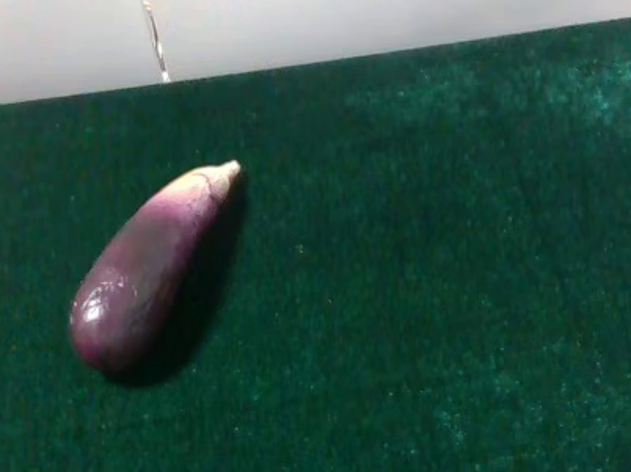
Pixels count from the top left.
1. Which direction, left or right, would you tug the eggplant at 121,304 to get it nearer the middle of the image? Answer in JSON.
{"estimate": "right"}
2. If the eggplant at 121,304 is the target, which direction of camera turn would worsen the aim, right or left? Answer in JSON.
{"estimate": "right"}
